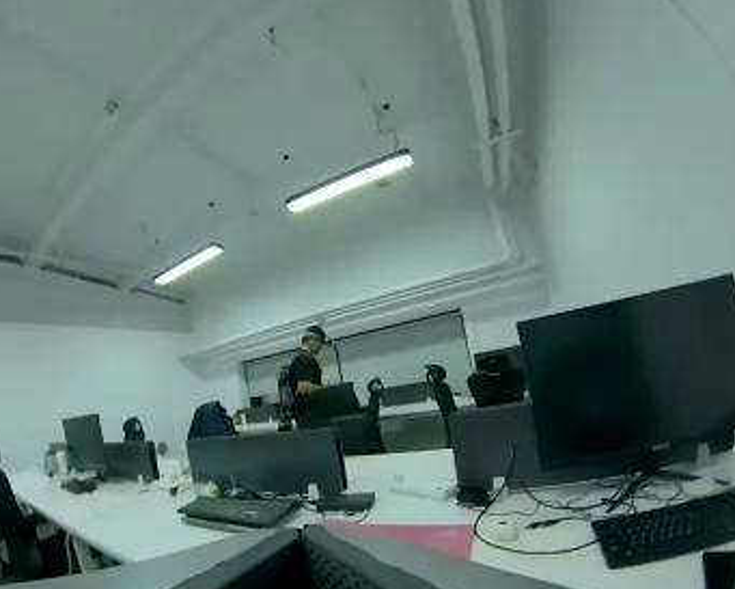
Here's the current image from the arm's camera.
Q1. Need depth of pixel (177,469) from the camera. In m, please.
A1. 1.356m

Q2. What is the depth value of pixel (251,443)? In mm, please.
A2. 1112mm

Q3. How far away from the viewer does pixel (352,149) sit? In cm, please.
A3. 329.3cm

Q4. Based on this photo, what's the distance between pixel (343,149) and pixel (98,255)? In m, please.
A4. 3.479m

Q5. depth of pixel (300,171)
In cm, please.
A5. 341.5cm

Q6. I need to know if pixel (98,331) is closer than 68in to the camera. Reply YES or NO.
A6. NO

